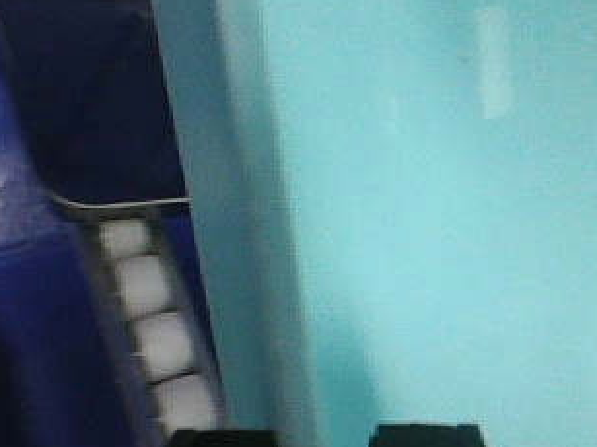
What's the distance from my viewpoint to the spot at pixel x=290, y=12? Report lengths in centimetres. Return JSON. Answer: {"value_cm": 21.2}
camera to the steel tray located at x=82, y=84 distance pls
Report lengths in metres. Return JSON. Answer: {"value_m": 0.503}
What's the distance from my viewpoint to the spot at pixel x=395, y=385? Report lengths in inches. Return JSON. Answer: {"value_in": 7.4}
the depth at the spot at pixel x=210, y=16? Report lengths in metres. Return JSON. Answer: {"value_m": 0.124}
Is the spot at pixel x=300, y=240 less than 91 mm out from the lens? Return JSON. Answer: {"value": false}
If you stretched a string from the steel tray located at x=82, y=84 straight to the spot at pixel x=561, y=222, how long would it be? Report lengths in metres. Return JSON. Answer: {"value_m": 0.349}
